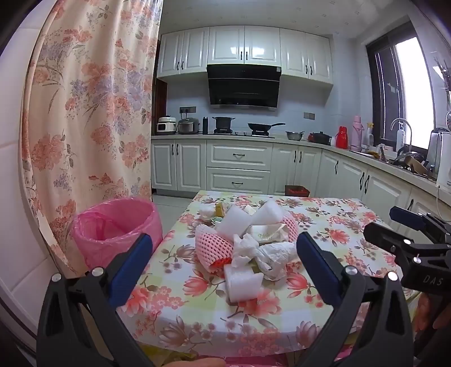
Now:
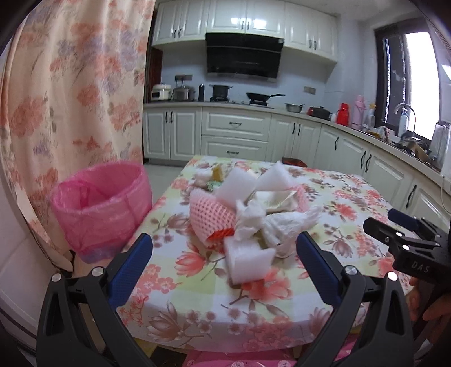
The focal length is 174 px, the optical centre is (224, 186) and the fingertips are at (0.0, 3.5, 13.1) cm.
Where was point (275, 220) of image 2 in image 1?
[266, 250]
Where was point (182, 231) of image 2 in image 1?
[189, 260]
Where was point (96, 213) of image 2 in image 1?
[117, 243]
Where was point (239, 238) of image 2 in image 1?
[236, 265]
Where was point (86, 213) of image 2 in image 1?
[108, 243]
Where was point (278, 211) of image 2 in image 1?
[269, 242]
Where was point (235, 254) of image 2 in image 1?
[231, 277]
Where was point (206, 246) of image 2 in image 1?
[209, 272]
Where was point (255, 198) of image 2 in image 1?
[250, 232]
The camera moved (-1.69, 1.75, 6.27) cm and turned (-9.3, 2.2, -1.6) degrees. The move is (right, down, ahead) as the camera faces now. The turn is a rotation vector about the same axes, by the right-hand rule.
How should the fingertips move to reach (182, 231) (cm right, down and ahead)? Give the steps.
Same point in image 1: (189, 260)
Lens distortion: small
Without the rotation = (189, 260) rotated by (9.3, -2.2, 1.6) degrees = (182, 228)
Shift in y = 228 - 231 = -3 px, too small to triangulate
Depth by eye: about 31.9 cm
Right of the camera: about -8.0 cm
Down from the camera: about 8.7 cm
Offset = (right, down, depth) - fingertips = (-8.0, 8.7, 31.9) - (0.0, 3.5, 13.1) = (-8.0, 5.2, 18.8) cm
Between the fingers? no
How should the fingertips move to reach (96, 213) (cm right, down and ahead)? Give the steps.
Same point in image 1: (117, 243)
Lens distortion: too large to triangulate
Depth by eye: about 22.6 cm
Right of the camera: about -21.0 cm
Down from the camera: about 4.4 cm
Offset = (right, down, depth) - fingertips = (-21.0, 4.4, 22.6) - (0.0, 3.5, 13.1) = (-21.0, 0.9, 9.5) cm
Between the fingers? no
